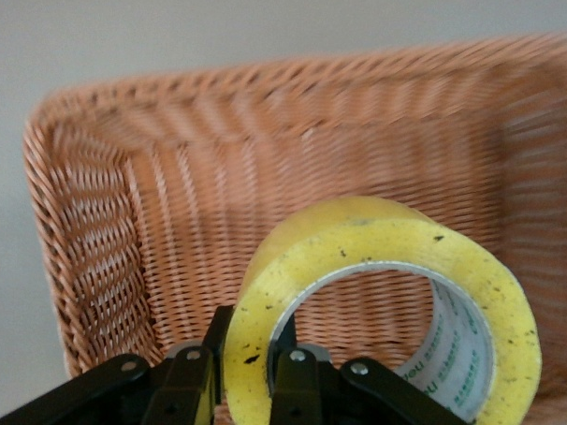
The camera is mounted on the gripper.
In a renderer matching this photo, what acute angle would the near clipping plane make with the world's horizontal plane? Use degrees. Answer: 9
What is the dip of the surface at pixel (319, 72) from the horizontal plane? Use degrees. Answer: 12
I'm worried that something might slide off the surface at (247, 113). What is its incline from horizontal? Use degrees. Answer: 69
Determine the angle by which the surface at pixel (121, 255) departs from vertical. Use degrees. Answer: 23
